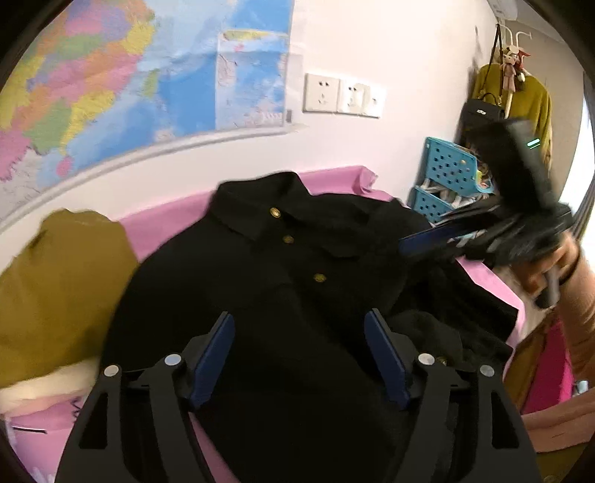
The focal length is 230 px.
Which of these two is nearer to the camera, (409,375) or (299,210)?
(409,375)

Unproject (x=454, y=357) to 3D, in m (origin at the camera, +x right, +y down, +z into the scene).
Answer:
(0.170, 0.111, 0.180)

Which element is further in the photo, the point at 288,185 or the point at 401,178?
the point at 401,178

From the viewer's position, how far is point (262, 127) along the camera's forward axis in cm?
40.8

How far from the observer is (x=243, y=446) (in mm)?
130

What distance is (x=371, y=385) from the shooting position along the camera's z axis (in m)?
0.175

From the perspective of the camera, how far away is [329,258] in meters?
0.314

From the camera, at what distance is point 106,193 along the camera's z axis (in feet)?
0.988

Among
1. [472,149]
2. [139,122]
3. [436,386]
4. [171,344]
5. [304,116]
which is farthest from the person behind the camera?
[472,149]

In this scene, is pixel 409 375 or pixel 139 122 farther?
pixel 139 122

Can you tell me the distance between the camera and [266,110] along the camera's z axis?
15.20 inches

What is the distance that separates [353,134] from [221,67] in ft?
1.230

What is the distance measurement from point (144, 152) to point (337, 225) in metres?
0.360

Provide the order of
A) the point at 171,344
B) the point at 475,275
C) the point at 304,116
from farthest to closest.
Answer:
the point at 304,116, the point at 475,275, the point at 171,344

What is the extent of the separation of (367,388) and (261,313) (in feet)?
0.439

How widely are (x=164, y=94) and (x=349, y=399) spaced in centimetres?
47.7

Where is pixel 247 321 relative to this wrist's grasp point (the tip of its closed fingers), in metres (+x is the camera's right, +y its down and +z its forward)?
(-0.049, 0.038, 0.100)

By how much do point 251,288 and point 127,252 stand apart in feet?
0.563

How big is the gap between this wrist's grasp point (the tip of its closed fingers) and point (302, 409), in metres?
0.101

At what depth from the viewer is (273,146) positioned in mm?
447

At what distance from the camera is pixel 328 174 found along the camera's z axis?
0.554 m

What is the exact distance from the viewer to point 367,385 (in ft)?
0.574

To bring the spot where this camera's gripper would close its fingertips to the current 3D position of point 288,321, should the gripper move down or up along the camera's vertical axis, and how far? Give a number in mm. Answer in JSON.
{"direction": "down", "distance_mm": 38}

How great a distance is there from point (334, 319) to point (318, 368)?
65 mm

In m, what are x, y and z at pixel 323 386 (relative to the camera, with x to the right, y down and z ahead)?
(0.026, 0.118, 0.176)

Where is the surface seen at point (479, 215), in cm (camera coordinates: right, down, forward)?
(14.3, -2.8, 13.3)

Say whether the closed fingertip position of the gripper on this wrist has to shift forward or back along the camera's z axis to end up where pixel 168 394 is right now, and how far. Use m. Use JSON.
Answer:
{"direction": "back", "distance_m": 0.078}
